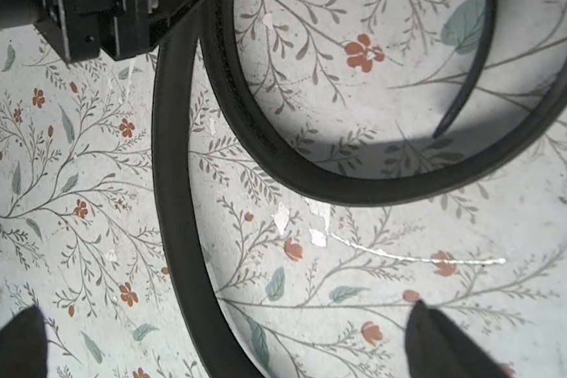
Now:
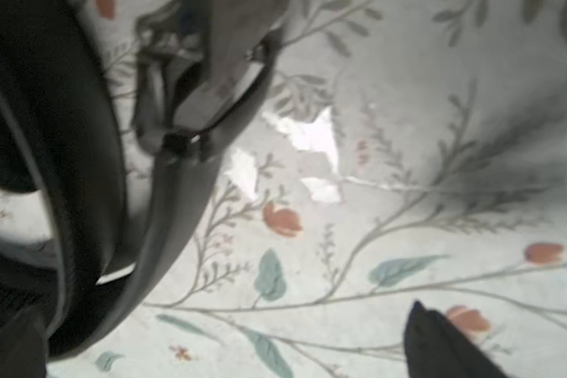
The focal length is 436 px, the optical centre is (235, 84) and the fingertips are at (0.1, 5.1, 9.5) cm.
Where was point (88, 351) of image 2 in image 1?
[132, 320]
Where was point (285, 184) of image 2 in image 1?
[301, 229]
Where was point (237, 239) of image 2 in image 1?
[265, 256]
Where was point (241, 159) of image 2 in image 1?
[282, 210]
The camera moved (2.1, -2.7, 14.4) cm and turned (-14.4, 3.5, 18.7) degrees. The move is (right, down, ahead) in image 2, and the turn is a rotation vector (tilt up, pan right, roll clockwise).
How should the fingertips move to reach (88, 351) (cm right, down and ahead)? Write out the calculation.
Match in image 1: (132, 320)
Lens distortion: small
With the camera's turn undone = (132, 320) rotated by (14.4, -3.5, -18.7) degrees = (173, 218)
Shift in y = 218 - 351 = -133 px
Pixels from centre = 218 - 84 = 134 px
Depth = (focal length · move down - pixels from centre · move ahead) / shift = (436 · (-2.7) - 134 · 14.4) / (-133) = (-1177.2 - 1929.6) / (-133) = -3106.8 / (-133) = 23.4 cm
Right of the camera ≈ -7.8 cm
Down from the camera ≈ 13.4 cm
Offset = (right, down, depth) - fingertips = (-7.8, 13.4, 23.4) - (0.1, 5.1, 9.5) = (-7.9, 8.3, 13.9) cm
Between the fingers? no
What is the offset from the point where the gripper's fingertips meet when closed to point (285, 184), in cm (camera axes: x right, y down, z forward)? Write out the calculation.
Match in image 1: (301, 229)
Lens distortion: small, but non-square pixels can throw off triangulation
Estimated depth ≈ 13.1 cm
Right of the camera ≈ 1.5 cm
Down from the camera ≈ 2.8 cm
Offset = (right, down, depth) - fingertips = (1.5, 2.8, 13.1) - (0.1, 5.1, 9.5) = (1.4, -2.3, 3.6) cm
Between the fingers? no
